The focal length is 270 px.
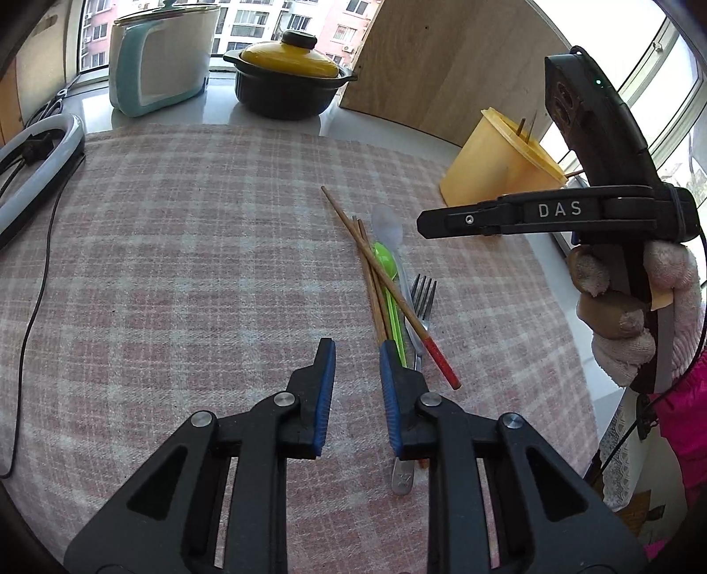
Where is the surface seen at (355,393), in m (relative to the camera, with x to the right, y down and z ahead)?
(0.001, 0.079, 0.175)

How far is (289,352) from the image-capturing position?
17.3 centimetres

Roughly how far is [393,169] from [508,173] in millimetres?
153

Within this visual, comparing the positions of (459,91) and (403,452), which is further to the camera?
(459,91)

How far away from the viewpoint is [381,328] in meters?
0.20

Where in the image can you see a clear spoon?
(388,223)

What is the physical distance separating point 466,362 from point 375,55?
468 millimetres

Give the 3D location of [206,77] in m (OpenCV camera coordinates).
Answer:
(-0.225, -0.306, 0.280)

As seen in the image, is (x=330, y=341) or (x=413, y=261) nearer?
(x=330, y=341)

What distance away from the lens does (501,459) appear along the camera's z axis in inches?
2.12

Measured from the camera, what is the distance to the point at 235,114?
0.29m

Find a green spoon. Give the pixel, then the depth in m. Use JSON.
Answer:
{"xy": [385, 261], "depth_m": 0.240}

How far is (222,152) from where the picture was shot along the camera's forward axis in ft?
0.81

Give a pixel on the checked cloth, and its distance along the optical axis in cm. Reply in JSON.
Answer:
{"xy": [177, 265], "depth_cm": 17.0}

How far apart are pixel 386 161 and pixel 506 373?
0.999ft

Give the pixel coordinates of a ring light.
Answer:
(40, 164)

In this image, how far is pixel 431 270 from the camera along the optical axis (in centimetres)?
26.8

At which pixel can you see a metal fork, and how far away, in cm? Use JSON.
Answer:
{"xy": [423, 292], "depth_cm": 23.8}

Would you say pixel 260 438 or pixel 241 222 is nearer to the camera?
pixel 260 438

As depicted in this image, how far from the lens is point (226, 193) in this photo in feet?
0.72

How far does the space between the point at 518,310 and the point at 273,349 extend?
287 millimetres

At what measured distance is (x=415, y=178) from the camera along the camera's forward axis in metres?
0.35

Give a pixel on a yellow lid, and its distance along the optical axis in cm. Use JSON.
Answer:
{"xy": [289, 59], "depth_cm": 25.2}
